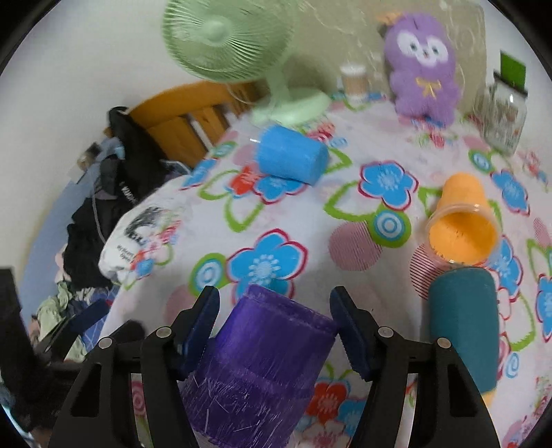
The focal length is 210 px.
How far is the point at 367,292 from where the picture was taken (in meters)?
0.171

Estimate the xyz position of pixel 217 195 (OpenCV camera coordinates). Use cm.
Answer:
(-8.3, -5.9, 30.3)

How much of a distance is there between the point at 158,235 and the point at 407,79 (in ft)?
1.605

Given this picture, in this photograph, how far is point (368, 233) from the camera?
0.200 metres

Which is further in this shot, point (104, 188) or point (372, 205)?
point (104, 188)

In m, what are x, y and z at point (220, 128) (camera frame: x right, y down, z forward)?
(-0.171, -0.340, 0.594)

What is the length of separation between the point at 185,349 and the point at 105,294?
1.059 m

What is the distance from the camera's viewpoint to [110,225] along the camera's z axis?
662 mm

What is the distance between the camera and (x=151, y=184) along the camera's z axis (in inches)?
30.02

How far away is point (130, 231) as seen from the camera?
1.495 ft

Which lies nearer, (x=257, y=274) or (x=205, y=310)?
(x=205, y=310)

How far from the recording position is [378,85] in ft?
1.099

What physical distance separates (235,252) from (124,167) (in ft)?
2.384

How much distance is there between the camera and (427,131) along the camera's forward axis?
252 millimetres

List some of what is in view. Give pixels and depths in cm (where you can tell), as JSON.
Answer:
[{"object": "purple cup", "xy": [262, 362], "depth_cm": 7.4}, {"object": "teal cup", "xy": [466, 327]}, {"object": "orange cup", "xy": [461, 221]}]

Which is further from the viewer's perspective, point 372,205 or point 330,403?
point 372,205

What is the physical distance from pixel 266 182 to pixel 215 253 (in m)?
0.119

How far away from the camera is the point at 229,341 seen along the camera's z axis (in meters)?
0.081
